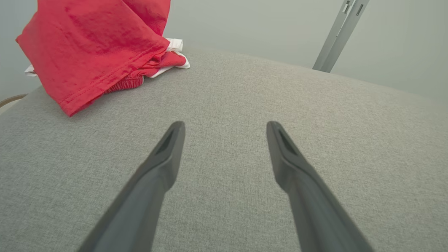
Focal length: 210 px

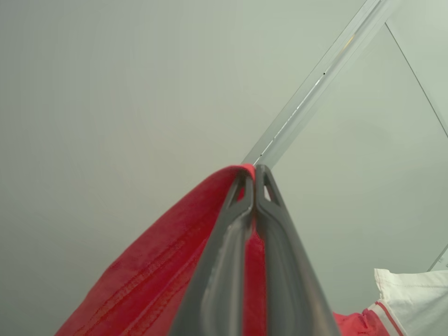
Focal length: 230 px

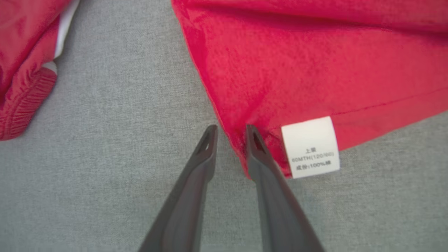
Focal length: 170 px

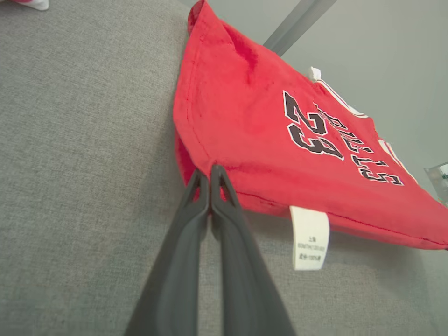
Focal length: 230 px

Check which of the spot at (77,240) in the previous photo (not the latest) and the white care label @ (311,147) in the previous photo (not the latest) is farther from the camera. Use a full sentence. Between the spot at (77,240) in the previous photo (not the latest) and the white care label @ (311,147) in the previous photo (not the latest), the object deeper in the scene is the spot at (77,240) in the previous photo (not the latest).
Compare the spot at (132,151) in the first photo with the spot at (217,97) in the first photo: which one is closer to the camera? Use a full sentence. Between the spot at (132,151) in the first photo and the spot at (217,97) in the first photo, the one more in the foreground is the spot at (132,151) in the first photo.
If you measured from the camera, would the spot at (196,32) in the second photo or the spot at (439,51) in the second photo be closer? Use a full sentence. Between the spot at (196,32) in the second photo and the spot at (439,51) in the second photo, the one more in the foreground is the spot at (196,32) in the second photo.
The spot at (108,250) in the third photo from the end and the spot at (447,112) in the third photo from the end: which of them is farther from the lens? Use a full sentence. Depth comparison of the spot at (108,250) in the third photo from the end and the spot at (447,112) in the third photo from the end: the farther is the spot at (447,112) in the third photo from the end.
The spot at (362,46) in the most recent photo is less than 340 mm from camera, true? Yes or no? No.
